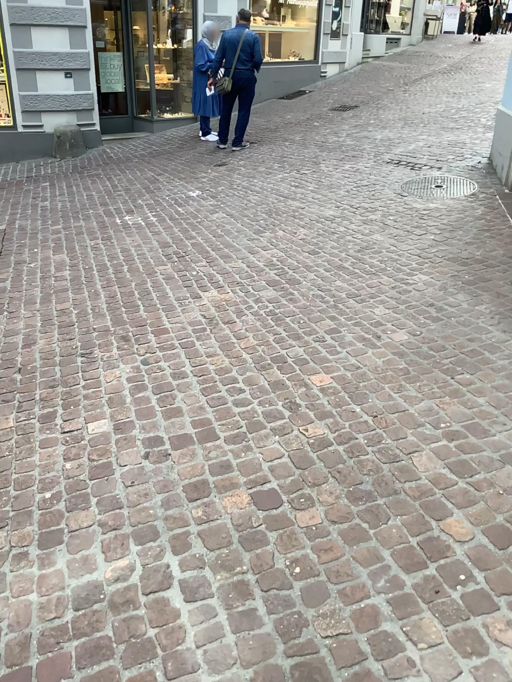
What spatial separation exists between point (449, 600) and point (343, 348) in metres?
1.56

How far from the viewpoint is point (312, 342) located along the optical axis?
10.4 ft

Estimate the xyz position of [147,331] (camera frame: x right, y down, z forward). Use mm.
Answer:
(-621, -55, 3393)

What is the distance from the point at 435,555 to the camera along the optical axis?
185 cm

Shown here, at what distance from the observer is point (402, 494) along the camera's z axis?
211 centimetres

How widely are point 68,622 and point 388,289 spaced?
8.87 ft

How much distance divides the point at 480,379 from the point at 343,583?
4.52 ft

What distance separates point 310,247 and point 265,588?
10.1 ft

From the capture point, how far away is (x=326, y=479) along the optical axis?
2.19 m

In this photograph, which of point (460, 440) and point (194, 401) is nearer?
point (460, 440)

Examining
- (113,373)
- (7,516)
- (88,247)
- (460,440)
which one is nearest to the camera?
(7,516)

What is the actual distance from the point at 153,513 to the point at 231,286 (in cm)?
207

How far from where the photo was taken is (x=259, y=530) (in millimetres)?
1990

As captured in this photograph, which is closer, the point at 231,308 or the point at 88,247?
the point at 231,308

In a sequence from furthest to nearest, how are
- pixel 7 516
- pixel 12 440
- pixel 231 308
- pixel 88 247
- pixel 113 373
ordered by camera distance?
pixel 88 247, pixel 231 308, pixel 113 373, pixel 12 440, pixel 7 516

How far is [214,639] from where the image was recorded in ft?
5.39

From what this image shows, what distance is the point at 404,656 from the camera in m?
1.57

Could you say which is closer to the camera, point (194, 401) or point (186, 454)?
point (186, 454)

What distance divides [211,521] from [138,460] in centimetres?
47

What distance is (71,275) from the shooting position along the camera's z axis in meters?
4.33

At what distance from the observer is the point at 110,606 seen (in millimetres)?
1758

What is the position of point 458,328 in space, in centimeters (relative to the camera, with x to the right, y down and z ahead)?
(110, -7, 325)

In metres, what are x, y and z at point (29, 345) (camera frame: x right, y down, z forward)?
(-1.28, 0.02, 3.35)
